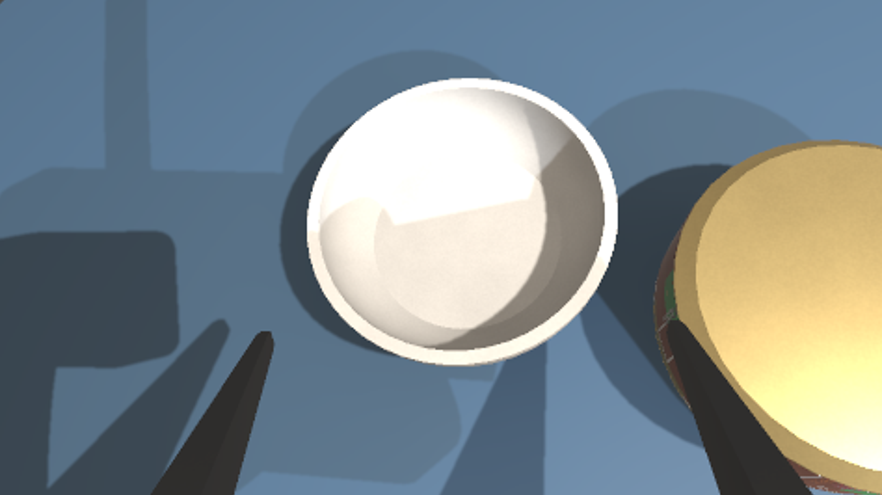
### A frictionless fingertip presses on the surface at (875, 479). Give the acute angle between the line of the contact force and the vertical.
Roughly 43°.

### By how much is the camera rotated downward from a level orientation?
Roughly 68°.

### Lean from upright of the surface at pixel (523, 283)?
Roughly 90°.

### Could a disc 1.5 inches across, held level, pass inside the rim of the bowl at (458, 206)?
Yes.

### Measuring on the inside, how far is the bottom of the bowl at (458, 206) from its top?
Roughly 0.9 inches.

